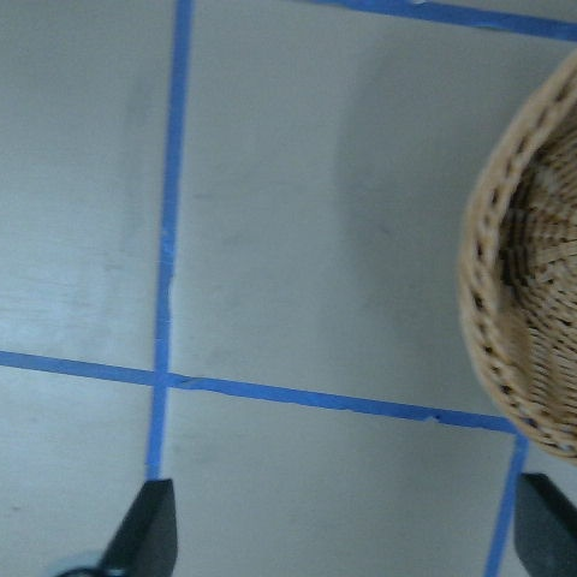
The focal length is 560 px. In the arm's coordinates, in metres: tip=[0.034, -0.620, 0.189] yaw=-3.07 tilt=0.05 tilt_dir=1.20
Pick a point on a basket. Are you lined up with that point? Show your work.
Basket: at (571, 263)
Spot straight below the gripper: (326, 334)
Gap right in the image ≈ 0.143 m
Gap up in the image ≈ 0.042 m
Image right, in the arm's axes = (cos(yaw), sin(yaw)) = (cos(-3.07), sin(-3.07)) = (-0.997, -0.072)
Image up, in the arm's axes = (-sin(yaw), cos(yaw)) = (0.072, -0.997)
Move = gap right × image right + gap up × image up = 0.143 × (-0.997, -0.072) + 0.042 × (0.072, -0.997) = (-0.140, -0.052) m
New position = tip + move = (0.034, -0.620) + (-0.140, -0.052) = (-0.106, -0.672) m
Distance to move = √((-0.140)² + (-0.052)²) = 0.149 m
Lined up (within 0.02 m)? 0.149 ≥ 0.02, so no
